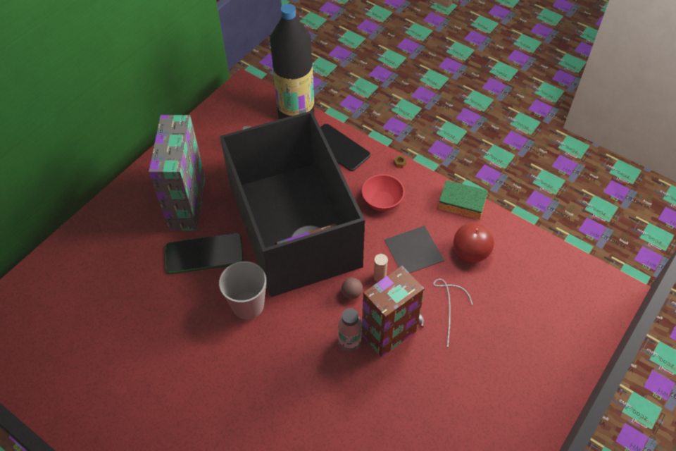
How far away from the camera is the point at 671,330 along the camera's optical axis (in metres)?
2.246

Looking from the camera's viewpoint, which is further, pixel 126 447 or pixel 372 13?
pixel 372 13

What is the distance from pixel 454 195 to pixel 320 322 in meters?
0.406

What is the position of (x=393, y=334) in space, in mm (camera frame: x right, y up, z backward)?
(103, -201, -1356)

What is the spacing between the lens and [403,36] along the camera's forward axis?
301.3 centimetres

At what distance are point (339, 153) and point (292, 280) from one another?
1.199 feet

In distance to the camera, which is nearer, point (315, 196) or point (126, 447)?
point (126, 447)

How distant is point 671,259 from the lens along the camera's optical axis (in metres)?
1.330

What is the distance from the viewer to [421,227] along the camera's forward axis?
1.568 m

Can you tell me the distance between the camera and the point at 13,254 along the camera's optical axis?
1.592m

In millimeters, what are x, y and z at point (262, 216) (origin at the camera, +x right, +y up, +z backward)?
(-164, 19, -1587)

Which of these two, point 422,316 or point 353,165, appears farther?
point 353,165

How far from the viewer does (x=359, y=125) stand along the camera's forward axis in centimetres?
273.6

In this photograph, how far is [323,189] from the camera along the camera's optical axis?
1.629 metres

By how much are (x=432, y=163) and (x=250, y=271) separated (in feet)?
4.396

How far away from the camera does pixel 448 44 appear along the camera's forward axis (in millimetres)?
2982

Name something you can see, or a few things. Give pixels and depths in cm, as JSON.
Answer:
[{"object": "phone", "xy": [203, 253], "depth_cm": 152.9}, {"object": "bottle", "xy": [349, 330], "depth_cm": 134.4}]

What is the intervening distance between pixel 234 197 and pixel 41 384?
0.537 metres
